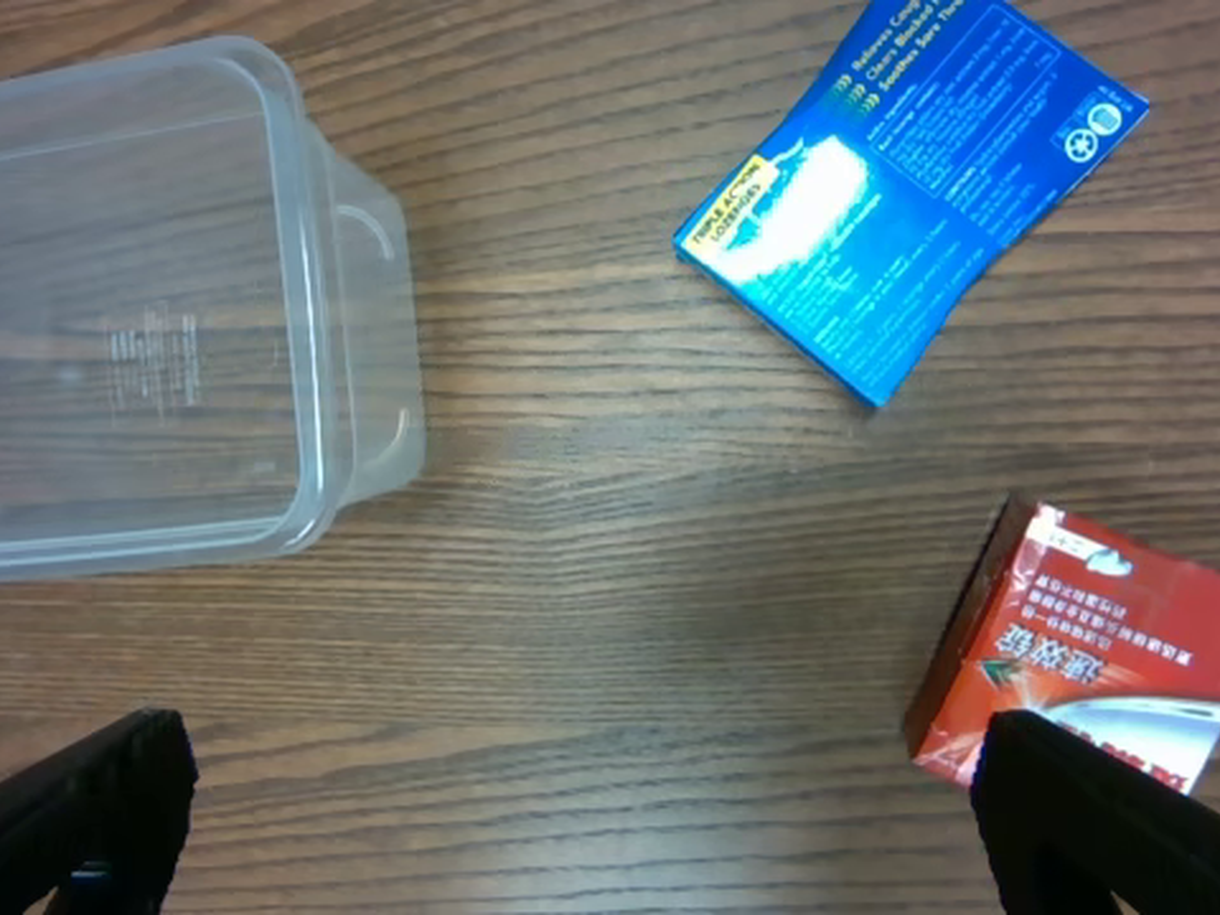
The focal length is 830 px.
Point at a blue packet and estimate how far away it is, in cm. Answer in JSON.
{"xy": [954, 123], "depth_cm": 23.4}
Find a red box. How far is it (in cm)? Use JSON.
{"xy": [1106, 636], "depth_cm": 22.8}
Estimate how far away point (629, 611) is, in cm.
29.0
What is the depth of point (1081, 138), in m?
0.23
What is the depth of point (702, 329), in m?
0.28
